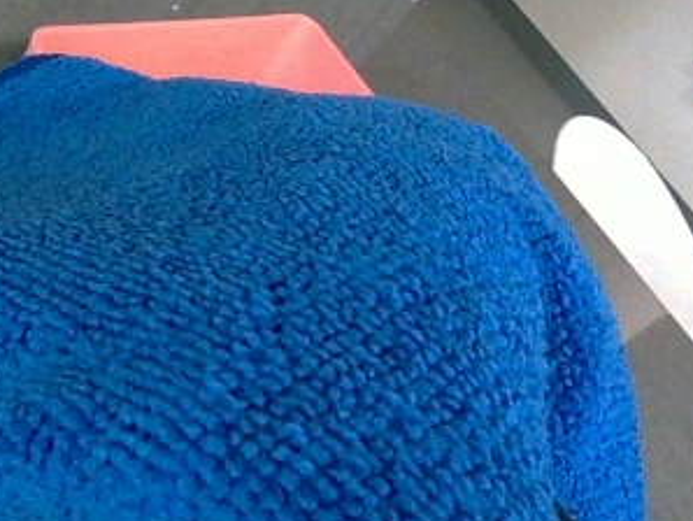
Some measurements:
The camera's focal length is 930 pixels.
1. Using depth, how far is the spot at (561, 259) from the spot at (340, 368)?
(A) 3cm
(B) 1cm
(C) 5cm
C
2. How far is the spot at (443, 196) from me, looking through this camera?
(A) 10cm
(B) 7cm
(C) 15cm
(D) 5cm
A
3. By what amount is the spot at (677, 436) deeper than the spot at (561, 259)?
(A) 75cm
(B) 40cm
A
4. What's farther from the viewpoint: the spot at (110, 443) or the spot at (601, 461)?
(A) the spot at (601, 461)
(B) the spot at (110, 443)
A
5. what depth is the spot at (340, 368) at
(A) 7cm
(B) 3cm
A
6. Depth of the spot at (310, 431) from the viewer?
(A) 33cm
(B) 7cm
(C) 72cm
(D) 15cm
B
